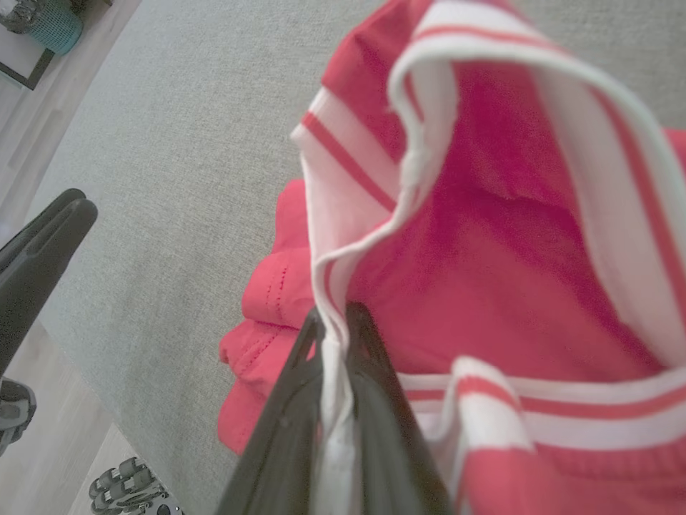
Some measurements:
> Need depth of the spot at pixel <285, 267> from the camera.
Around 0.15 m.
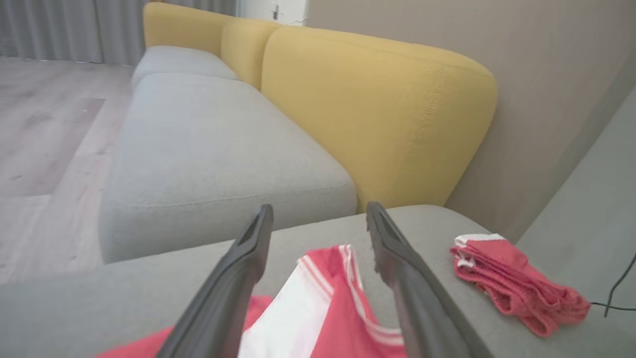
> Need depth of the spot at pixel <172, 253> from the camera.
Around 0.30 m.
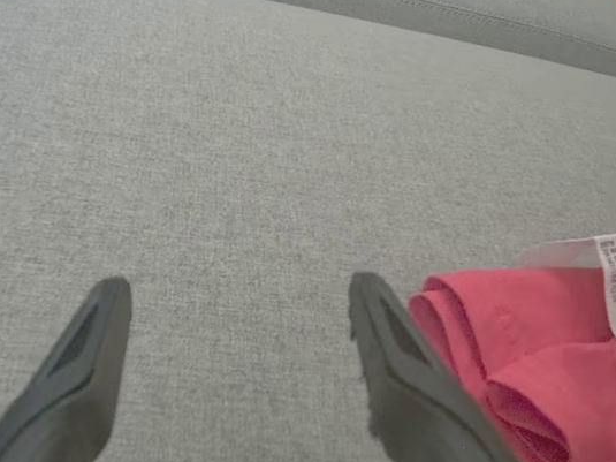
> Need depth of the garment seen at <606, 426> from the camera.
Around 0.16 m.
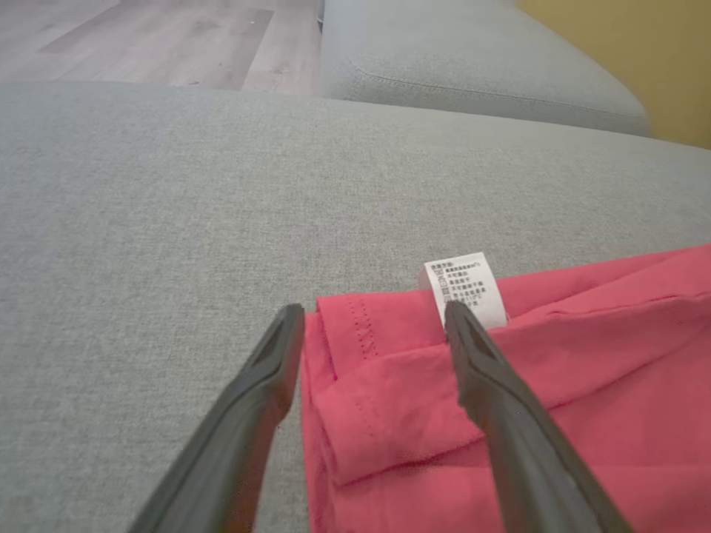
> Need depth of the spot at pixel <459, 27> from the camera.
Around 0.67 m.
